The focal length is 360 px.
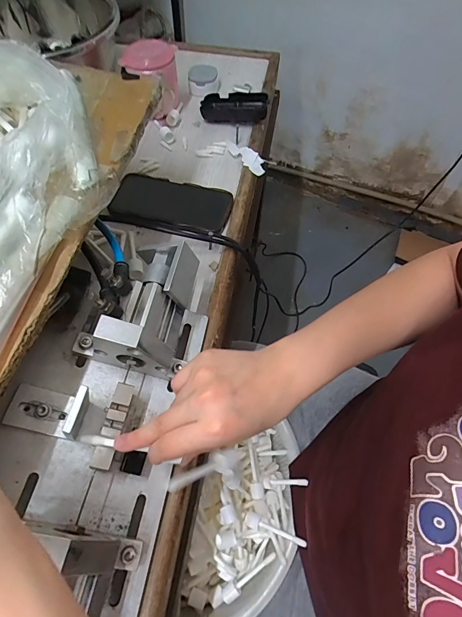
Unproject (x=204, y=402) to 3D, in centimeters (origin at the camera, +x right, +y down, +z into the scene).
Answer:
(-1.8, 6.6, 25.0)

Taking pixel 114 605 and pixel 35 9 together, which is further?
pixel 35 9

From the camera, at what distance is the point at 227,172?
552 mm

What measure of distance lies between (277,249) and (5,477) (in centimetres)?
123.5

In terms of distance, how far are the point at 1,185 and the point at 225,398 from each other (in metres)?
0.224

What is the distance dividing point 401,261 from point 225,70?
1045 millimetres

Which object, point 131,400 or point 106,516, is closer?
point 106,516

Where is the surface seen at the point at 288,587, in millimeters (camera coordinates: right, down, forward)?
(69, 336, 430)

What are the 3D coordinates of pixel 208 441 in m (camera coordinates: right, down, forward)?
(-0.016, 0.092, 0.246)

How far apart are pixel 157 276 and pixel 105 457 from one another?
170mm

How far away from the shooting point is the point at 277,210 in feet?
5.445

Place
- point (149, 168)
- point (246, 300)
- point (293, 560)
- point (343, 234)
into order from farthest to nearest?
point (343, 234) → point (246, 300) → point (149, 168) → point (293, 560)

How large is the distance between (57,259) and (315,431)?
1.270 feet

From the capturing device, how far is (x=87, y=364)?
344mm

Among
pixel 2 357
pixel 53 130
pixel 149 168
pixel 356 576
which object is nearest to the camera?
pixel 2 357

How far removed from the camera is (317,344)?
0.295 meters

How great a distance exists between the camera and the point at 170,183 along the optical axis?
53.0 cm

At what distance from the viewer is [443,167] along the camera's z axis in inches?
51.53

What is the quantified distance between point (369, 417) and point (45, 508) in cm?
27.8

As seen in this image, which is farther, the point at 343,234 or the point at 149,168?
the point at 343,234

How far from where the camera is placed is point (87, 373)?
0.341 metres

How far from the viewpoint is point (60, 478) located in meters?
0.300

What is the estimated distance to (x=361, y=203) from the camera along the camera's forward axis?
1.527m
